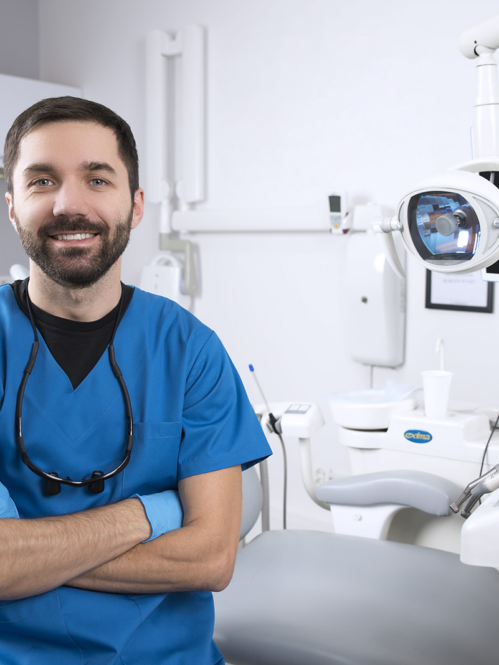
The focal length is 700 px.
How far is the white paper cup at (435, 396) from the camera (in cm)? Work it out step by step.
Edges: (437, 370), (437, 417)
Real size ~ 11.1 cm
Size in pixels = 417 - 370 = 47 px
Depth = focal length * real size / size in pixels = 700 * 11.1 / 47 = 165.3 cm
